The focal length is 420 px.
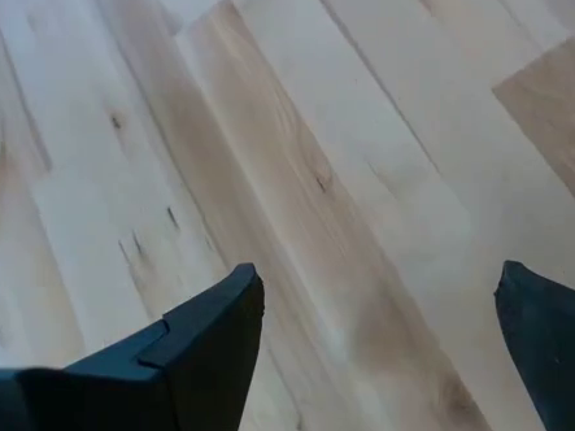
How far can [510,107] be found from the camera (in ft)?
0.631

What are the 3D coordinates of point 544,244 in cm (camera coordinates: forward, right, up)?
(17.6, 11.6, -1.3)

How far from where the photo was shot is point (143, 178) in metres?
0.264

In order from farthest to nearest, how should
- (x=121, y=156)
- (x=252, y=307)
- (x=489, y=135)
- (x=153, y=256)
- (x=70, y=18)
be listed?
(x=70, y=18), (x=121, y=156), (x=153, y=256), (x=489, y=135), (x=252, y=307)

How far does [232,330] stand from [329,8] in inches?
8.36

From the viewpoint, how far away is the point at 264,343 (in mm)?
217

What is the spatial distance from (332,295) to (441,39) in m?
0.144

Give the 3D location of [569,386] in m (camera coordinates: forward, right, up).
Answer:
(0.071, 0.052, -0.032)

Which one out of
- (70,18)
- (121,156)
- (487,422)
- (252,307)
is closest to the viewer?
(252,307)

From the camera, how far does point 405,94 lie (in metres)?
0.213

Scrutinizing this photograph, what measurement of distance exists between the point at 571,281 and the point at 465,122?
8.8 cm

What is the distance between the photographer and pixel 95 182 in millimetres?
277

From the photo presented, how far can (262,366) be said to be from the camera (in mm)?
215

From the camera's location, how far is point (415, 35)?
217mm

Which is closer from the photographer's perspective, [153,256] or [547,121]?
[547,121]

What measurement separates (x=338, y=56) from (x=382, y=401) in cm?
18.0

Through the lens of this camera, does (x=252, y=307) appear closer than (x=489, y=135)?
Yes

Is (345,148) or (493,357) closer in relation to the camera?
(493,357)

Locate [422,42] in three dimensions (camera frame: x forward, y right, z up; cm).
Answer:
(21.5, 7.2, 9.2)

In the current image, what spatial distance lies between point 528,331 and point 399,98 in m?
0.156

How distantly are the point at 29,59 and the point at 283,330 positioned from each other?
0.881 ft

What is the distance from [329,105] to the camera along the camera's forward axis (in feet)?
0.748

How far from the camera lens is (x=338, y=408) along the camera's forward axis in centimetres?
19.8
